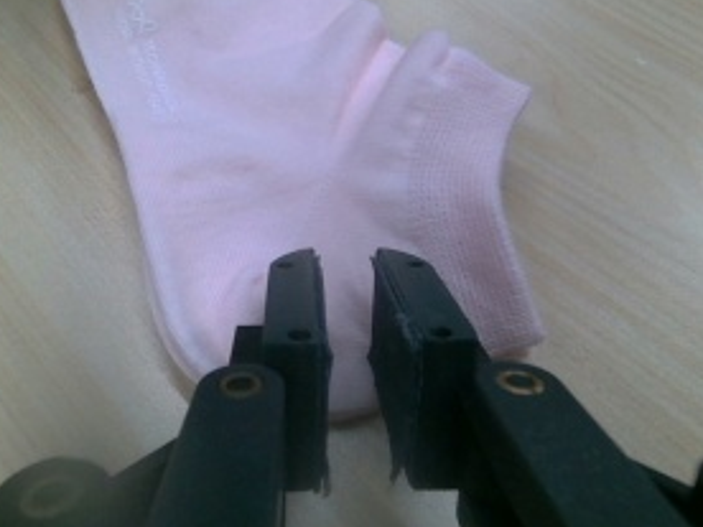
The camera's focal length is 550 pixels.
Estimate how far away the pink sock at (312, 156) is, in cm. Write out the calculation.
Physical size ≈ 9.4 cm
Edges: (139, 207), (525, 94)
Size in the image = √((525 - 139)² + (207 - 94)²) = 402 px
Distance from the camera = focal length × physical size / size in the image = 550 × 9.4 / 402 = 12.9 cm
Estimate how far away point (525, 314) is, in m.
0.101
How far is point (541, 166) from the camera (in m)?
0.141
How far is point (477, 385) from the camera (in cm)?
7.0
